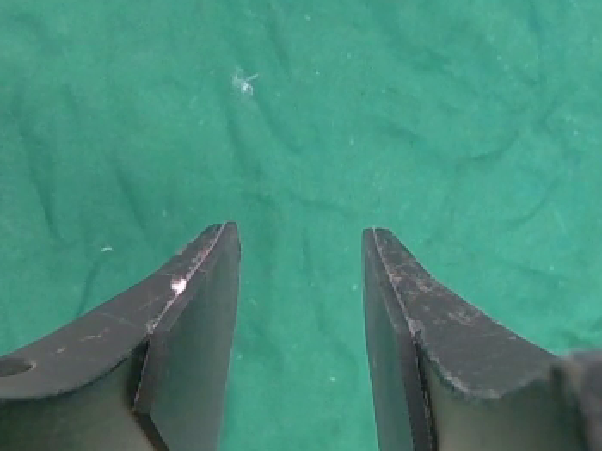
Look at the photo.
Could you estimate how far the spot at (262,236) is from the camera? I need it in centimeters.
34.1 cm
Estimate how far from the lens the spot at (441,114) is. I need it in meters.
0.365 m
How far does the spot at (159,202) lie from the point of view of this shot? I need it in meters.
0.319 m
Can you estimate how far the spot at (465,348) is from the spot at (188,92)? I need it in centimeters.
25.4 cm
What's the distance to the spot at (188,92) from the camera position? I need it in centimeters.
31.3 cm
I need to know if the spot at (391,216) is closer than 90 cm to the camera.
yes
